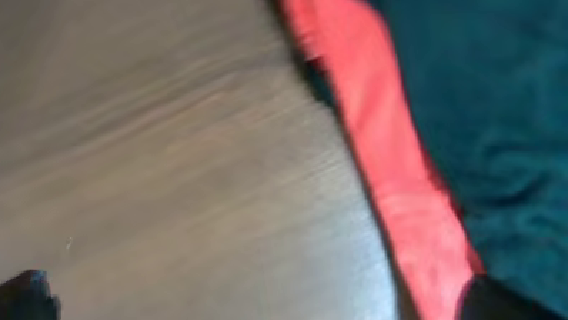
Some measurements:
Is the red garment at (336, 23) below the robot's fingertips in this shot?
No.
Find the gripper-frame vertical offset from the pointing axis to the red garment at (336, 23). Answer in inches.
0.5 up
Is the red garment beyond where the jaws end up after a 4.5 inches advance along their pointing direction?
Yes.
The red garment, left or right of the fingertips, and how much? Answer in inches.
1.9 right
